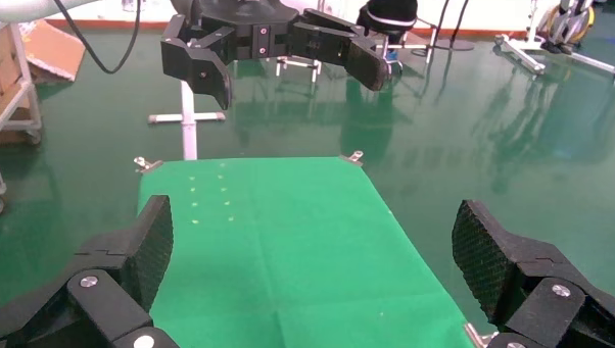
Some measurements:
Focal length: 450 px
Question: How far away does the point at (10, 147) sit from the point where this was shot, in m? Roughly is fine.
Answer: I'd say 2.9 m.

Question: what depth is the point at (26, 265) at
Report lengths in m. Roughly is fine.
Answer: 2.0 m.

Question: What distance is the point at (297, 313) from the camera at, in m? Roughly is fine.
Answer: Its depth is about 0.8 m.

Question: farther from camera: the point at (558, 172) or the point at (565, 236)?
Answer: The point at (558, 172) is more distant.

